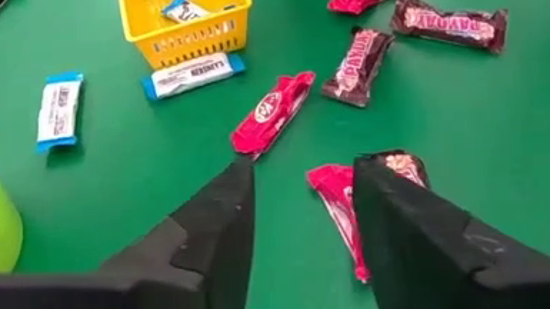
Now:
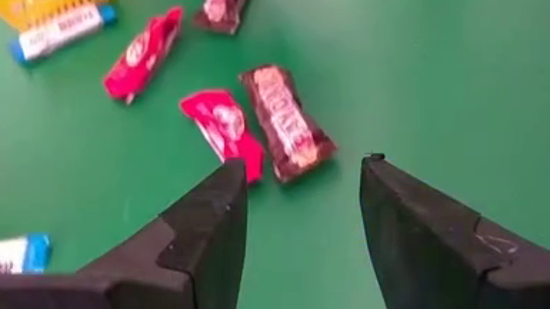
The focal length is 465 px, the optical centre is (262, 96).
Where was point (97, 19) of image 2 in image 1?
[227, 69]
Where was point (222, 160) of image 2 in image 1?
[344, 241]
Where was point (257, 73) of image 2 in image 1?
[390, 158]
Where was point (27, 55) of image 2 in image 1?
[159, 93]
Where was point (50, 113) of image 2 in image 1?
[175, 155]
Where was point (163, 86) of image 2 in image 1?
[287, 148]
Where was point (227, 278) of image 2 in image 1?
on the gripper
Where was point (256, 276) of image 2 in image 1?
out of view
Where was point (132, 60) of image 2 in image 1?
[260, 118]
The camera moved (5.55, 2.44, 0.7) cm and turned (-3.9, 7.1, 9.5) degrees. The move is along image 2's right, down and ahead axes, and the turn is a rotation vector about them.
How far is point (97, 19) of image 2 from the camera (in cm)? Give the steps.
Same point in image 1: (227, 69)
Lens distortion: small
Without the rotation = (227, 69) rotated by (3.9, -7.1, -9.5) degrees = (161, 48)
Disparity in x = 161 - 97 = 64 px
Pixels from centre = 161 - 262 = -101 px
Depth = (focal length * move right - pixels from centre * move ahead) / disparity = (465 * 5.55 - (-101) * 0.7) / 64 = (2580.75 - (-70.7)) / 64 = 2651.45 / 64 = 41.4 cm
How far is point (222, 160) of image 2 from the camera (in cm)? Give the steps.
Same point in image 1: (344, 241)
Lens distortion: small
Without the rotation = (344, 241) rotated by (3.9, -7.1, -9.5) degrees = (304, 195)
Disparity in x = 304 - 222 = 82 px
Pixels from centre = 304 - 262 = 42 px
Depth = (focal length * move right - pixels from centre * move ahead) / disparity = (465 * 5.55 - 42 * 0.7) / 82 = (2580.75 - 29.4) / 82 = 2551.35 / 82 = 31.1 cm
